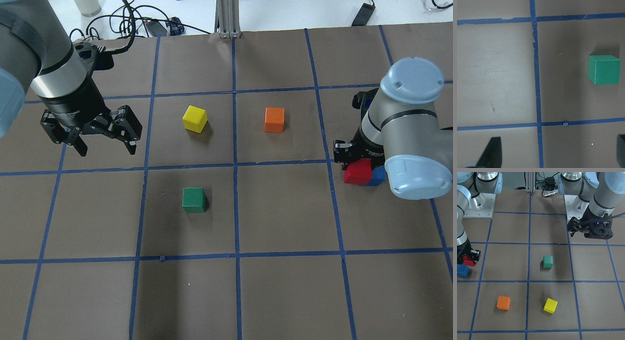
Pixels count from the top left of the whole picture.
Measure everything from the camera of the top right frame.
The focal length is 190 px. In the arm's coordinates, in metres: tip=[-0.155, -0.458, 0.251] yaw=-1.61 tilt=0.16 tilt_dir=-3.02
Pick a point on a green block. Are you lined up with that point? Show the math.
Green block: pixel (604, 69)
Spot straight below the gripper: (545, 66)
Offset right in the picture ≈ 0.114 m
Offset up in the picture ≈ 0.003 m
Picture right, in the arm's axes = (cos(yaw), sin(yaw)) = (cos(-1.61), sin(-1.61)) = (-0.039, -0.999)
Picture up, in the arm's axes = (-sin(yaw), cos(yaw)) = (0.999, -0.039)
Move = offset right · picture right + offset up · picture up = 0.114 · (-0.039, -0.999) + 0.003 · (0.999, -0.039) = (-0.001, -0.114) m
Target = tip + move = (-0.155, -0.458) + (-0.001, -0.114) = (-0.156, -0.572) m
Length of the move = √((-0.001)² + (-0.114)²) = 0.114 m
Lined up (within 0.02 m)? 0.114 ≥ 0.02, so no
